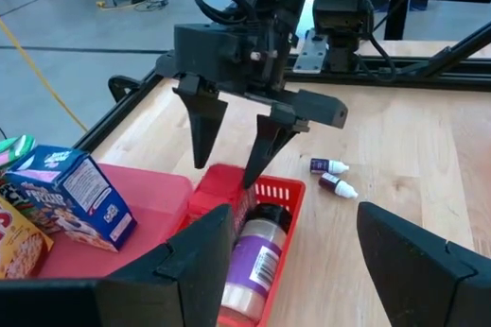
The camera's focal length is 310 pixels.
How far forward of the tool tip is the basket at 276,191, along the tool axis? Answer in centimetres. Round it. Format: JSON
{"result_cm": 21}
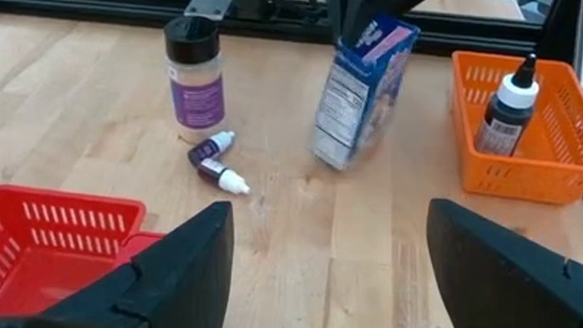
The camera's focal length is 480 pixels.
How far forward of the tool tip is the orange bin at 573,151, along the tool axis? Answer in centimetres. Round it. Format: JSON
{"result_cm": 29}
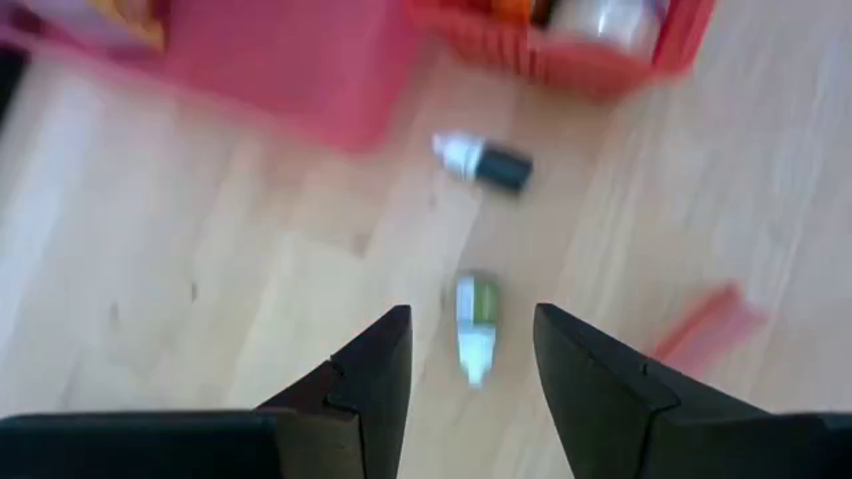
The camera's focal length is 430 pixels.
How far forward of the tool tip is the dark white-capped bottle at 486,164, along the tool axis? Answer in centimetres. Round it. Format: JSON
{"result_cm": 11}
